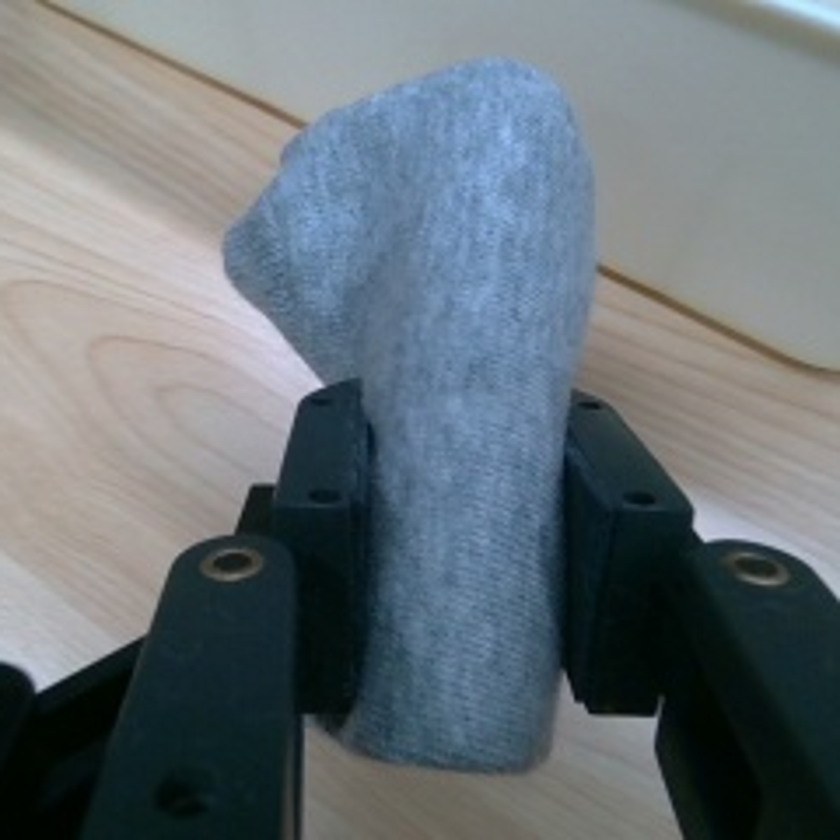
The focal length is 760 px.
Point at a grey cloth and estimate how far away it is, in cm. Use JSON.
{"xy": [414, 253], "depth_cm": 8.8}
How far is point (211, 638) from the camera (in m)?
0.06
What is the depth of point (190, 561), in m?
0.07
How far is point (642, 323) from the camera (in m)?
0.18
